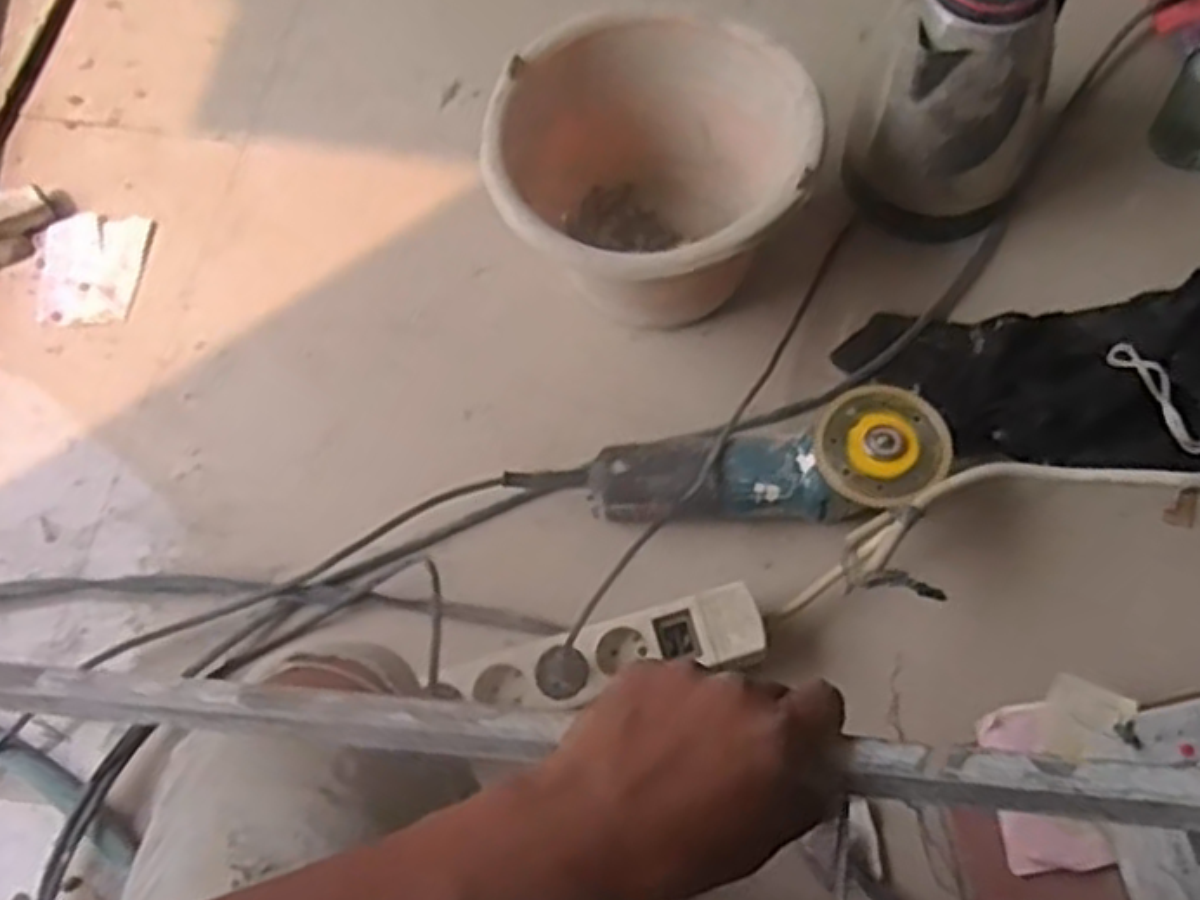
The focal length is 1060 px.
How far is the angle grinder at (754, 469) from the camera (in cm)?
82.2
